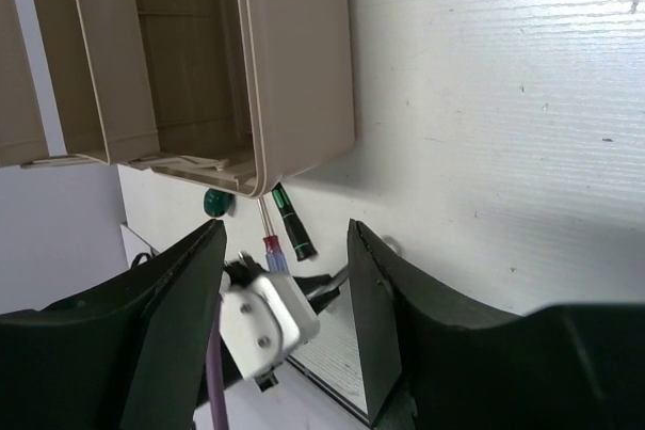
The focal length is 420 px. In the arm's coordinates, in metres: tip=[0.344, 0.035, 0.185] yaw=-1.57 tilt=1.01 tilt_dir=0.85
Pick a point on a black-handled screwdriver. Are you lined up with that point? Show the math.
Black-handled screwdriver: pixel (302, 244)
Where the gripper would land if it went straight down: (509, 157)
Gap right in the image: about -0.189 m
Gap up in the image: about -0.126 m
Image right, in the arm's axes = (cos(yaw), sin(yaw)) = (cos(-1.57), sin(-1.57)) = (0.001, -1.000)
Image up, in the arm's axes = (-sin(yaw), cos(yaw)) = (1.000, 0.001)
Move = gap right * image right + gap up * image up = -0.189 * (0.001, -1.000) + (-0.126) * (1.000, 0.001) = (-0.126, 0.189) m
Goal = tip + move = (0.344, 0.035) + (-0.126, 0.189) = (0.218, 0.224) m
Distance to move = sqrt((-0.126)^2 + 0.189^2) = 0.227 m
Lined up (within 0.02 m)? 0.227 >= 0.02, so no
